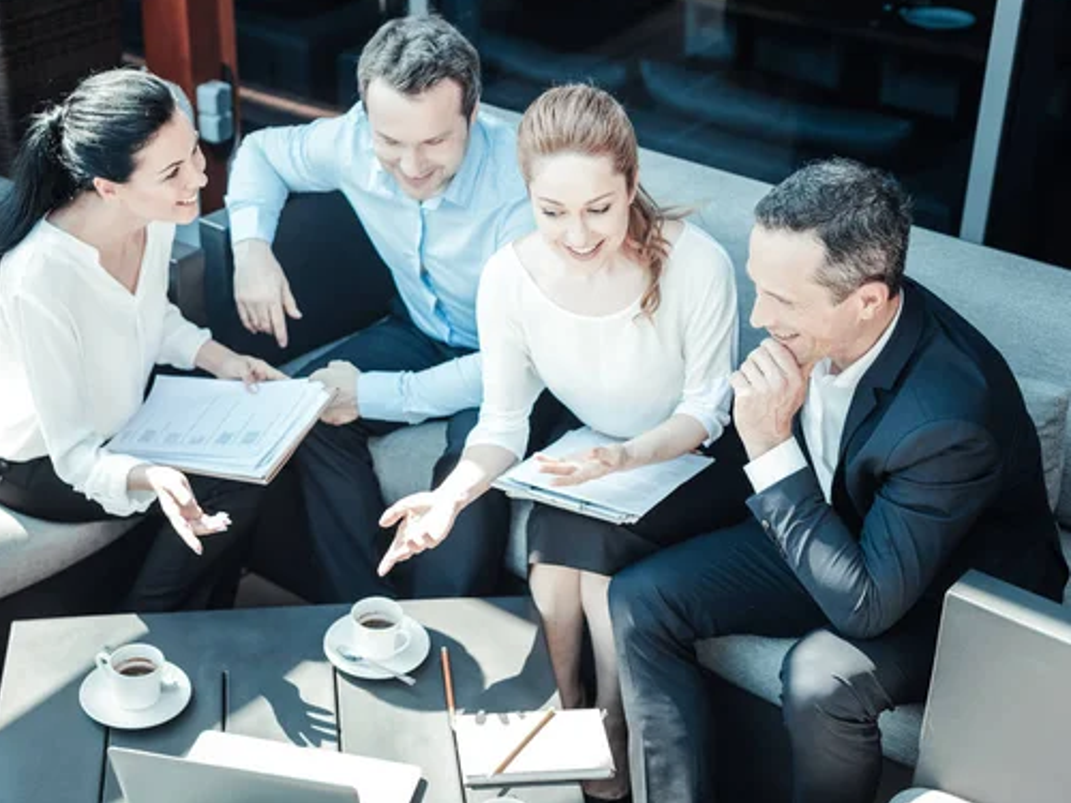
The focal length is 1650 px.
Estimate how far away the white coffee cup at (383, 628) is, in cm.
240.2
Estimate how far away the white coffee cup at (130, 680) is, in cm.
230.9
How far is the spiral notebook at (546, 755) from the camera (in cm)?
223.0
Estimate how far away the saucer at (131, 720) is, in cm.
230.9
